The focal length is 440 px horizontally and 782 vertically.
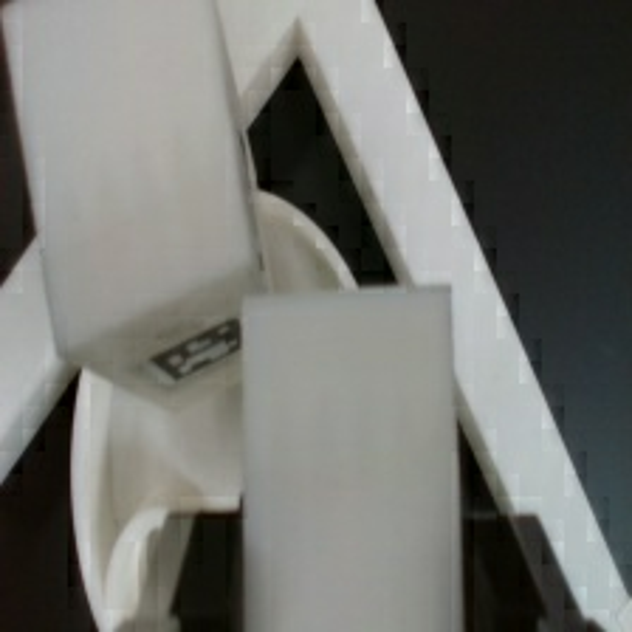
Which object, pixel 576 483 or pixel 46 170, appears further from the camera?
pixel 576 483

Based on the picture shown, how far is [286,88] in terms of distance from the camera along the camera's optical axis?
16.6 centimetres

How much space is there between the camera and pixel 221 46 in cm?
8.1

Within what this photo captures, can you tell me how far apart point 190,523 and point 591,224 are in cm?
16.5

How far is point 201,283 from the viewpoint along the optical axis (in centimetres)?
8.0

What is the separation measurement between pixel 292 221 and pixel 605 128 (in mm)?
127

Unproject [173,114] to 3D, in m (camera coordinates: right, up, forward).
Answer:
(-0.026, 0.020, 0.079)

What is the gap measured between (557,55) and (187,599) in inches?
6.75

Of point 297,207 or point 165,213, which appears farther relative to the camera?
point 297,207

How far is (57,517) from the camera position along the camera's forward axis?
16.9 cm

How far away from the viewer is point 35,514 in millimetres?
168

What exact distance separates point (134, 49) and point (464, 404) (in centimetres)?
11.5

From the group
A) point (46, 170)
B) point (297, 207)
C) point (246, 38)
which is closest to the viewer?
point (46, 170)

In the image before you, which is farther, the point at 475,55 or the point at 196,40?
the point at 475,55

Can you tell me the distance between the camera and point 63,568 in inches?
6.69

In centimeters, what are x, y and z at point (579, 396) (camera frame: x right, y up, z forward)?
(10.2, -1.9, 17.7)

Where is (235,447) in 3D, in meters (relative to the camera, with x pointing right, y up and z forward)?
(-0.031, -0.028, 0.163)

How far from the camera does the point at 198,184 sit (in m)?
0.079

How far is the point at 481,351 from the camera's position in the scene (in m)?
0.145

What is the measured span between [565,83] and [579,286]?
0.045 m

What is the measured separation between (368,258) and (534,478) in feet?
0.232

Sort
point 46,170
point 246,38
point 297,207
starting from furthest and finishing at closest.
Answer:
point 297,207
point 246,38
point 46,170

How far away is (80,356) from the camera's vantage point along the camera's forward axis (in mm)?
82
